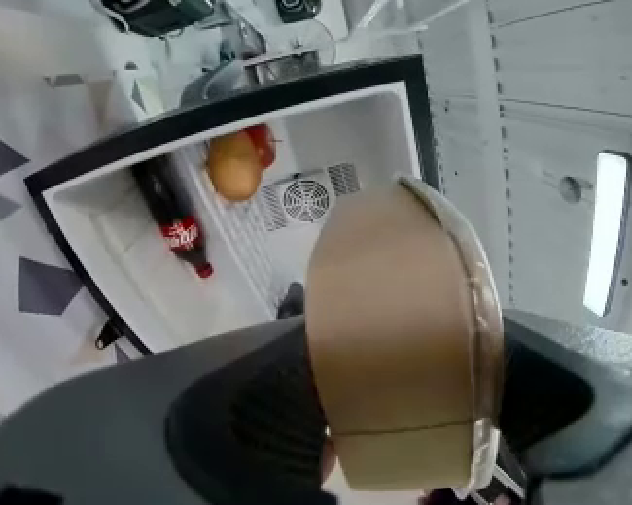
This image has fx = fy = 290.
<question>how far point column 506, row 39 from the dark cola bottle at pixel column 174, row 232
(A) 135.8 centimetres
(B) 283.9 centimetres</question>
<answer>(B) 283.9 centimetres</answer>
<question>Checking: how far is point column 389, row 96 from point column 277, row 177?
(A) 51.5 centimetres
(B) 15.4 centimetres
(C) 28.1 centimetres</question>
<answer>(C) 28.1 centimetres</answer>
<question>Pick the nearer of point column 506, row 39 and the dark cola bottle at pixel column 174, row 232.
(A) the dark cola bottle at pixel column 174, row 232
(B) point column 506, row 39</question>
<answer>(A) the dark cola bottle at pixel column 174, row 232</answer>
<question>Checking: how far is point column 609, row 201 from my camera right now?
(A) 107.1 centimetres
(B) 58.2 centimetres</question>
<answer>(A) 107.1 centimetres</answer>
